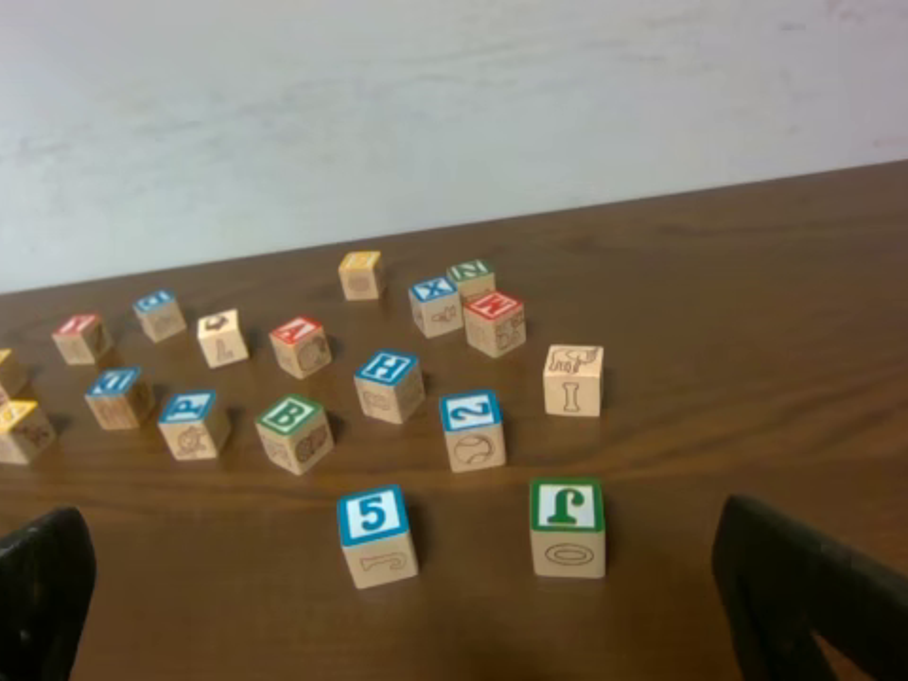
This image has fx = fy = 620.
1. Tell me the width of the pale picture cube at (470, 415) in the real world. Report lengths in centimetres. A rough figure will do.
3 cm
